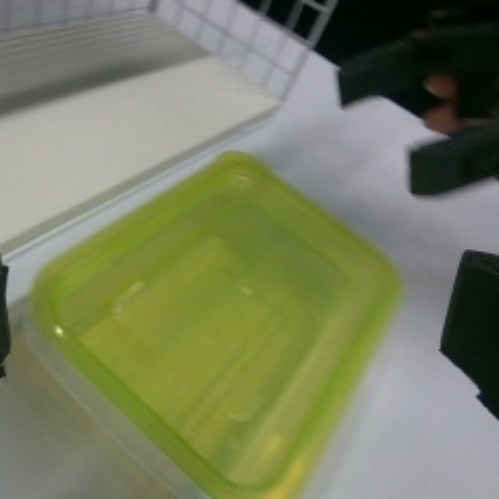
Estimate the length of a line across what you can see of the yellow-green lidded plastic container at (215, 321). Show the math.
Physical size ≈ 11.4 cm
Edge pixels: (129, 216), (339, 417)
Size in the image = sqrt((339 - 129)^2 + (417 - 216)^2) = 291 px
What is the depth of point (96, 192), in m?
0.243
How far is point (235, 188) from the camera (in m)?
0.246
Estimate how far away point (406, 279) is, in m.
0.299
